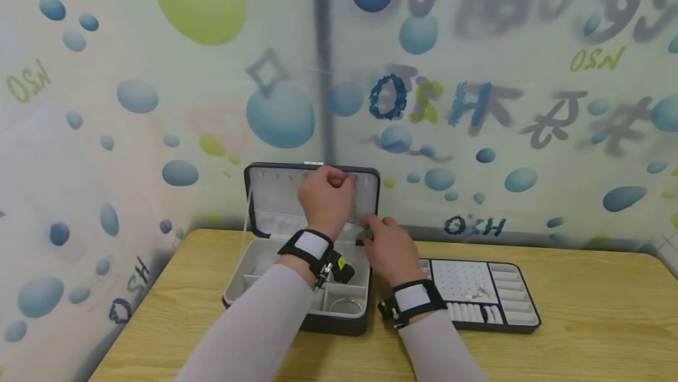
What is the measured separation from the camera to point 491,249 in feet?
2.258

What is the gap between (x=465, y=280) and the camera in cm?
61.0

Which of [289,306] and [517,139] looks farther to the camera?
[517,139]

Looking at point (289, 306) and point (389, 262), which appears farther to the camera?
point (389, 262)

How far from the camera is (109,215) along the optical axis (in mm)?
560

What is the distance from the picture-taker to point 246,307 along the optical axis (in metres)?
0.396

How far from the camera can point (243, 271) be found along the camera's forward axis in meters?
0.620

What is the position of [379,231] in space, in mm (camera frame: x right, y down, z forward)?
(67, 75, 563)

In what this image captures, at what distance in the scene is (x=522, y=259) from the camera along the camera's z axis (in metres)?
0.670

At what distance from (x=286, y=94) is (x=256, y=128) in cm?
9.0

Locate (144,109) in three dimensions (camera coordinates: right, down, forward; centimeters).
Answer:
(-32.7, -15.2, 58.8)

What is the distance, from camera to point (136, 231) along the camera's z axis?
62.4 cm

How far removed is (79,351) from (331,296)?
0.391 metres

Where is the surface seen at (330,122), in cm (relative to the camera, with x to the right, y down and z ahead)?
(-1.5, -13.2, 60.6)

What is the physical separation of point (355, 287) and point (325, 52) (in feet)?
1.412

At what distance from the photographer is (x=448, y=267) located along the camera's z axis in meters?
0.639

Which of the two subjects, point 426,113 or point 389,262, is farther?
point 426,113

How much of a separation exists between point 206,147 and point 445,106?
1.445 ft

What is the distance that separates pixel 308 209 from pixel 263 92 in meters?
0.230

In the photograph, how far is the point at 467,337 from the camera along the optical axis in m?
0.543

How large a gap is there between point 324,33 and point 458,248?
19.81 inches
